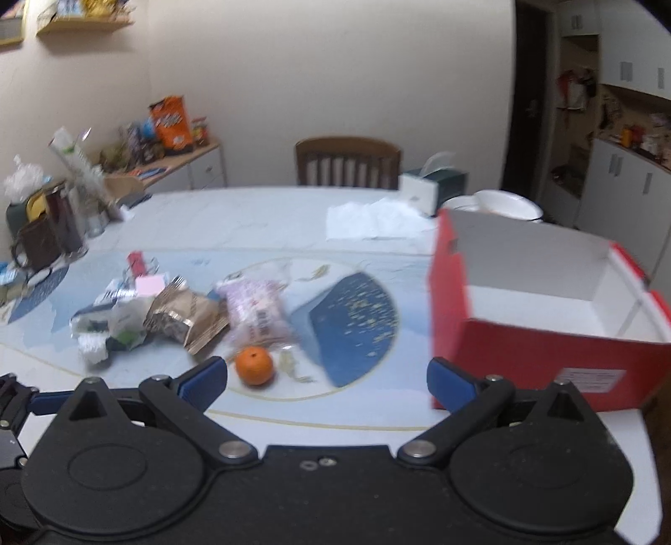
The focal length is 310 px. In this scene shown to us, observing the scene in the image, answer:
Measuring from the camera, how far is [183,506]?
1.49 inches

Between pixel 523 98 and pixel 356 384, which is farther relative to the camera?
pixel 523 98

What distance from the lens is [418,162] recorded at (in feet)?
4.11

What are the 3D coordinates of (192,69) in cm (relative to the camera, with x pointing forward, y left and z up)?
(106.0, 61.3, 97.9)

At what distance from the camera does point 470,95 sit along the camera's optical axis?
1037 millimetres

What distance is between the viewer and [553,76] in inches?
71.78

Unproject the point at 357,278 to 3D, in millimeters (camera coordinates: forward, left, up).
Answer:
(426, -40, 11)

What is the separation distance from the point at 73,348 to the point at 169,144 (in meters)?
1.08

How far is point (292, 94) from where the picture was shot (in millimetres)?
1131

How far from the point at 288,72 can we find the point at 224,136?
0.42 m

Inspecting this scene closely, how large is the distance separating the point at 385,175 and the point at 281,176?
47.2 centimetres

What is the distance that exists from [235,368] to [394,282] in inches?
9.33

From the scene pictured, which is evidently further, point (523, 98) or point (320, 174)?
point (523, 98)

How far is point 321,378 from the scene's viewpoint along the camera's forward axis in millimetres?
291

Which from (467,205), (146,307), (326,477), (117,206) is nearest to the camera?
(326,477)

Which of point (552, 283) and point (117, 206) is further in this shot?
point (117, 206)

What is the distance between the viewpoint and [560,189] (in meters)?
2.17

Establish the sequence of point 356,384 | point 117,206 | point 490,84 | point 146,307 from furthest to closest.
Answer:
point 490,84 > point 117,206 > point 146,307 > point 356,384

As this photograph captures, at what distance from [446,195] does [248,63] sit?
106.6 cm

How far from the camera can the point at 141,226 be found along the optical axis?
604mm

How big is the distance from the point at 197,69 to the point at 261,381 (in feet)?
4.67

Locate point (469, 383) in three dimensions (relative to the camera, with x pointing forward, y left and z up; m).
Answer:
(0.091, -0.046, -0.032)

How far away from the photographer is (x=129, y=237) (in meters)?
0.56
